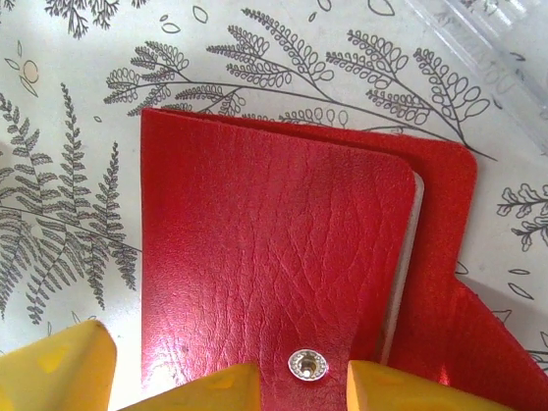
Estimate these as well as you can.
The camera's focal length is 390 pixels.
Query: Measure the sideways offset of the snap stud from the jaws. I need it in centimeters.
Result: right: 0.1
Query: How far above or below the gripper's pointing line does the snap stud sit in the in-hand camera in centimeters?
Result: up: 0.2
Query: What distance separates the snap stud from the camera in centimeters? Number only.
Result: 9.5
